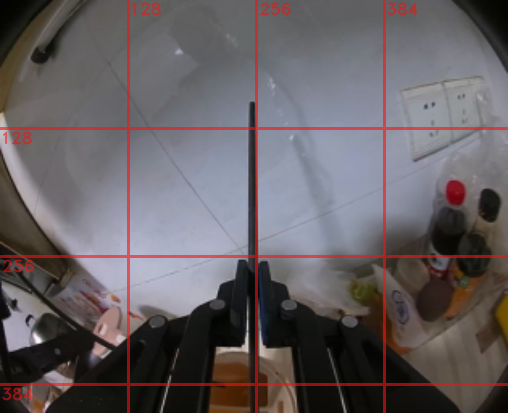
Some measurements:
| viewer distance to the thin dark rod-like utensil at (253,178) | 13cm |
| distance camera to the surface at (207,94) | 16cm |
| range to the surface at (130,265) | 30cm |
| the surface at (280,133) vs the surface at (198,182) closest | The surface at (280,133) |
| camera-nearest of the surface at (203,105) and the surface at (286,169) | The surface at (203,105) |
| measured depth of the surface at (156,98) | 15cm |
